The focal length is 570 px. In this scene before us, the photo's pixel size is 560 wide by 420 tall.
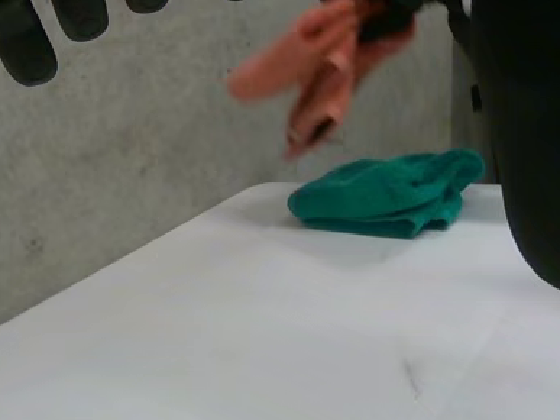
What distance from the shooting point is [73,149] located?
76.3 cm

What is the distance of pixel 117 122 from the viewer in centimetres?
81.7

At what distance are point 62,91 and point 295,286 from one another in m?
0.410

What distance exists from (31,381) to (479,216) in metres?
0.529

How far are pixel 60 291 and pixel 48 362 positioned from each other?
0.654 feet

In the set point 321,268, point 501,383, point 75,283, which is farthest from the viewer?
point 75,283

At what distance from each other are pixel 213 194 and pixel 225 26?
0.291m

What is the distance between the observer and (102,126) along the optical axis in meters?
0.796

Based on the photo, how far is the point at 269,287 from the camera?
63.3 cm

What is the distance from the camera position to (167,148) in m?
0.890

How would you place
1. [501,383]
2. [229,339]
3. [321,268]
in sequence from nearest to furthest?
[501,383]
[229,339]
[321,268]

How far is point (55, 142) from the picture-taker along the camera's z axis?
74.2cm

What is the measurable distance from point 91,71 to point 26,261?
274 millimetres

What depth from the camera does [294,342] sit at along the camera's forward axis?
1.703ft

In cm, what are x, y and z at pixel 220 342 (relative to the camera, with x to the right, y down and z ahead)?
(-5.7, 12.7, 54.5)

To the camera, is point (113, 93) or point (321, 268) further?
point (113, 93)

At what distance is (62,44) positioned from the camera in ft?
2.422

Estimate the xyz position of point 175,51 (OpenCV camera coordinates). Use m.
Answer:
(-0.166, -0.252, 0.891)

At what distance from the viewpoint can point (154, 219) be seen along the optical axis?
2.880 ft

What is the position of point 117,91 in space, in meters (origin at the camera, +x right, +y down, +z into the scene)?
(-0.236, -0.172, 0.812)

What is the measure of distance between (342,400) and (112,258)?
1.611 feet

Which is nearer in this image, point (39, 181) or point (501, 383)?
point (501, 383)

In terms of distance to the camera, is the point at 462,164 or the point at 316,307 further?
the point at 462,164
